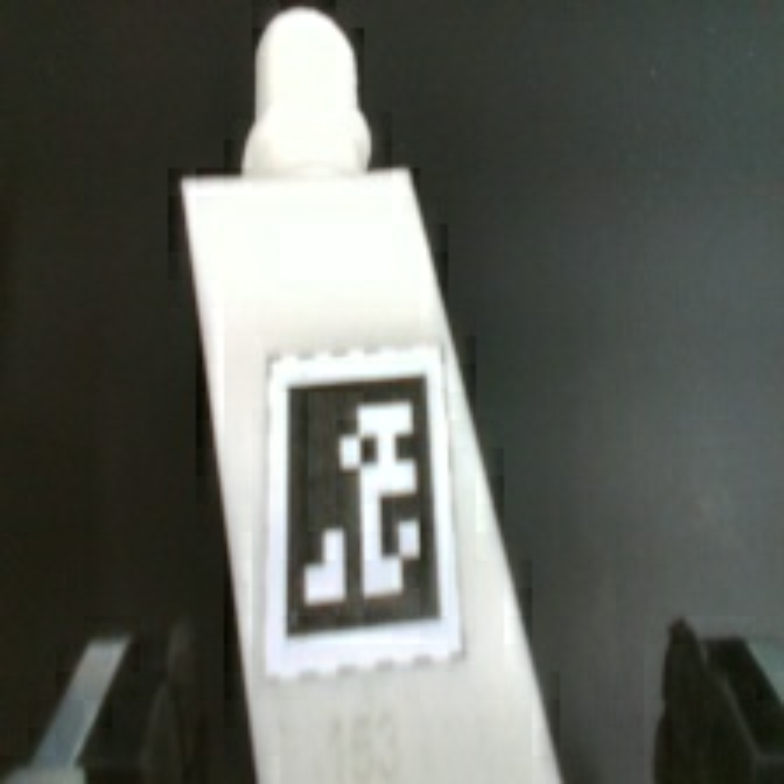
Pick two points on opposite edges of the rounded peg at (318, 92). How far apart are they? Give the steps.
Real span ≈ 1.9 cm
Opposite edges: (257, 92), (355, 92)
Span in pixels = 355 - 257 = 98 px
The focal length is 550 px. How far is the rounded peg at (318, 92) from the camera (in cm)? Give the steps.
Distance = focal length · real span / span in pixels = 550 · 1.9 / 98 = 10.7 cm
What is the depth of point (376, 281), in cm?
8.5
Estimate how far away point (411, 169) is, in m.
0.134
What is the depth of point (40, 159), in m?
0.130
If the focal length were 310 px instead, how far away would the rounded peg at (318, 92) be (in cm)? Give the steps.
Distance = focal length · real span / span in pixels = 310 · 1.9 / 98 = 6.0 cm
